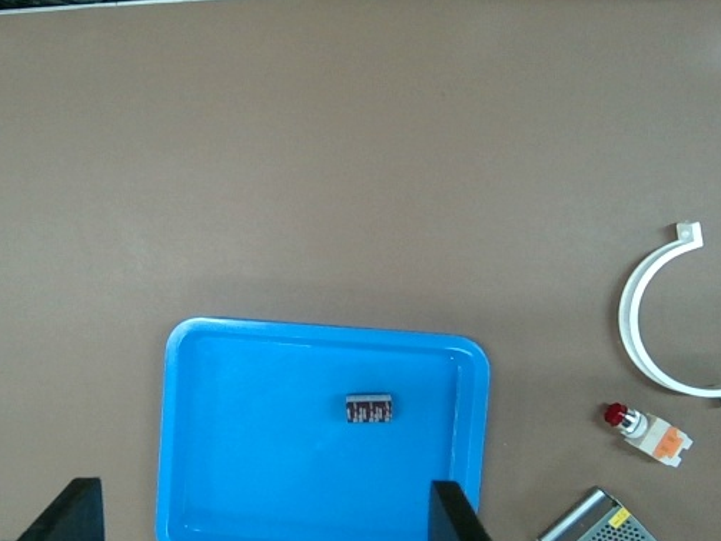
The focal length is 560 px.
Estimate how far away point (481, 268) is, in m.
0.589
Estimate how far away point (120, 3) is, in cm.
60.3
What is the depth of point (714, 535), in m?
0.583
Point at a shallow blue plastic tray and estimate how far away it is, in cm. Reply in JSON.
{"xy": [275, 485], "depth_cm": 60.5}
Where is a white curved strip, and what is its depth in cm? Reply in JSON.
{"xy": [688, 231], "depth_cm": 55.7}
